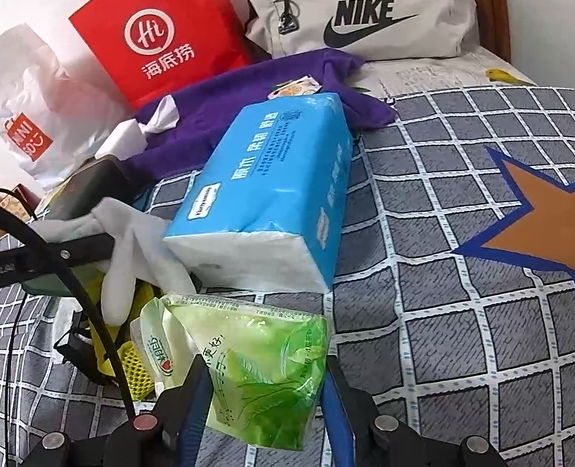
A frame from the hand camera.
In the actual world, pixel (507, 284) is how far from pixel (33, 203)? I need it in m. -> 1.099 meters
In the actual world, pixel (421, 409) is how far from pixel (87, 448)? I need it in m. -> 0.134 meters
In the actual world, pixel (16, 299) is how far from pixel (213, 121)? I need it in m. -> 0.372 meters
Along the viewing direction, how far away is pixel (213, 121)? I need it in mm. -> 395 millimeters
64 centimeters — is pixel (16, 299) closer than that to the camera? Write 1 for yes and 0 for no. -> 1
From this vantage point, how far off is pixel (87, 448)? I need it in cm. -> 5.6 centimeters
